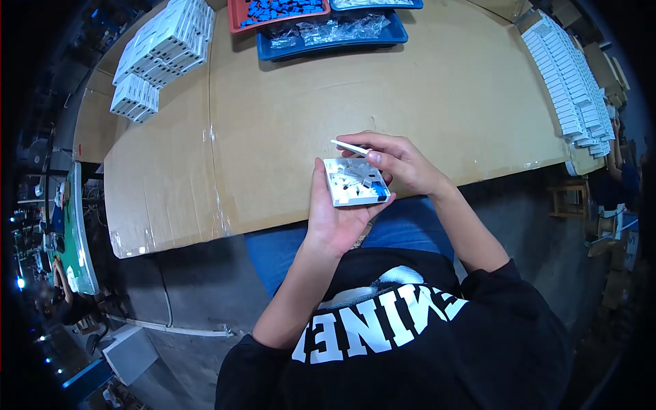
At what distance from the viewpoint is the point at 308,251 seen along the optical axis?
0.291m

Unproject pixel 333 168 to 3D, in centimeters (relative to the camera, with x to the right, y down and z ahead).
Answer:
(0.0, -6.8, 33.5)

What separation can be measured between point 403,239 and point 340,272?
0.523 ft

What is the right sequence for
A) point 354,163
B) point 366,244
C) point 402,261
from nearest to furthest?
1. point 354,163
2. point 402,261
3. point 366,244

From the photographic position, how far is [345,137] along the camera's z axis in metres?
0.297

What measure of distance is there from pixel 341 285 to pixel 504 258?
32.7cm

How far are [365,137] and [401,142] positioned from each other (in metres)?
0.051

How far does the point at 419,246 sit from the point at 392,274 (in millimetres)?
93

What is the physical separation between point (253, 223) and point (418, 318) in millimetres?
357

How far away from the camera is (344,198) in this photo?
296mm

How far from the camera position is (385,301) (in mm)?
284

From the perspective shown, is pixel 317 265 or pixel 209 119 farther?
pixel 209 119

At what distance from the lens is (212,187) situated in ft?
1.373

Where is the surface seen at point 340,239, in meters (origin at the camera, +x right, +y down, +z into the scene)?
(0.009, 0.040, 0.292)

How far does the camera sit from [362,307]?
0.282 m

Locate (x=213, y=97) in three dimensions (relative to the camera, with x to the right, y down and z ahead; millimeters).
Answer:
(-299, -282, 406)

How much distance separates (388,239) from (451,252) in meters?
0.156

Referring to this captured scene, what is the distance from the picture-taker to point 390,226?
1.570 feet

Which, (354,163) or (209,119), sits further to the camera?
(209,119)

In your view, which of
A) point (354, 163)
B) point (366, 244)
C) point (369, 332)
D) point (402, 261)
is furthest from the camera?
point (366, 244)

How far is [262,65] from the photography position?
0.400m

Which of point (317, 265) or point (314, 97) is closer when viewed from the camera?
point (317, 265)

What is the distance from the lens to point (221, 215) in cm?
42.2
